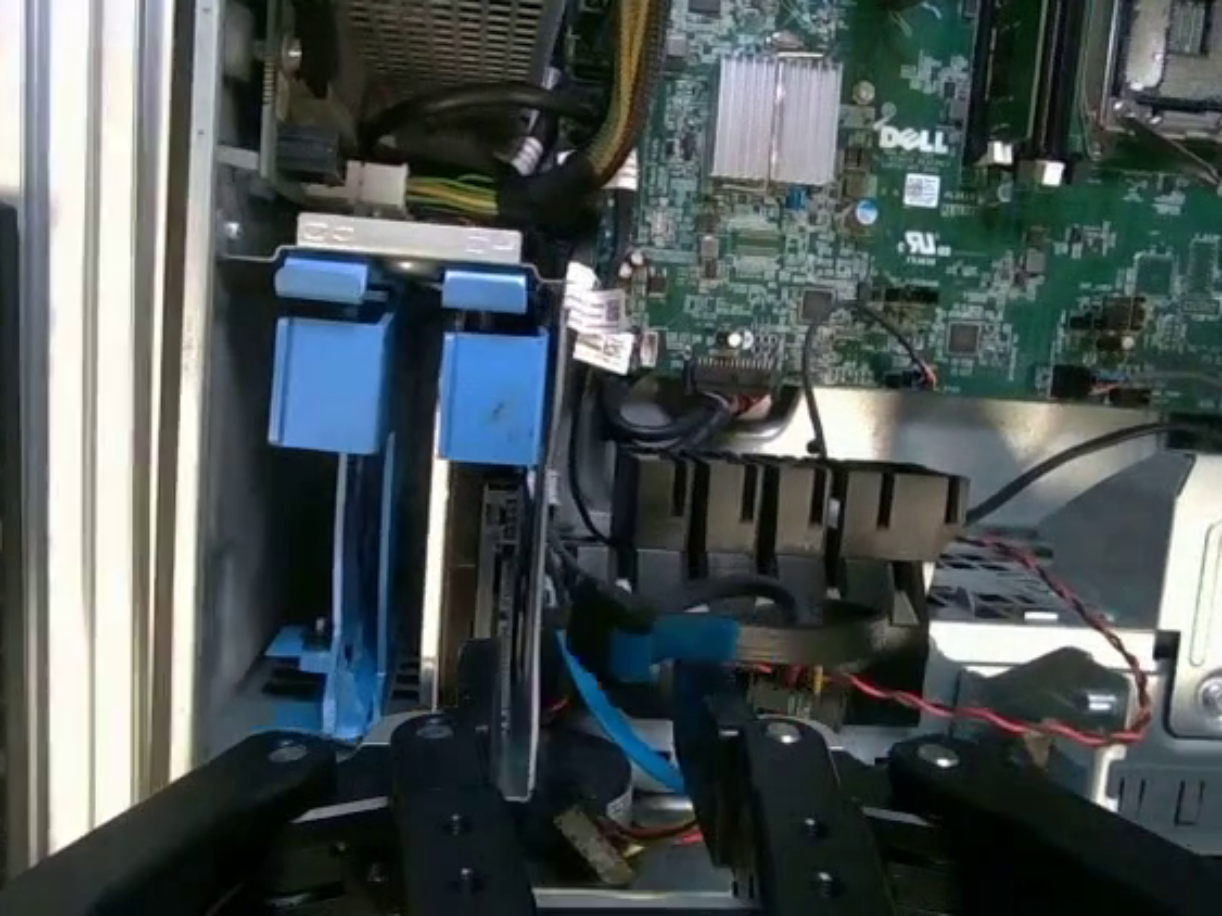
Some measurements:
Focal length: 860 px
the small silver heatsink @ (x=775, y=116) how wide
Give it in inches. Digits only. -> 1.7
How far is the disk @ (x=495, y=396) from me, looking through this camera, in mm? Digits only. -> 175
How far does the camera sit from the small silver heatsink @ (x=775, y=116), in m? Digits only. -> 0.301
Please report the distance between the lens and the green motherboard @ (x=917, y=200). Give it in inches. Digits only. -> 12.5
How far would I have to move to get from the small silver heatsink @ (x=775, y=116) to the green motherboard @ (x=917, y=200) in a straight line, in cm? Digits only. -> 6.5
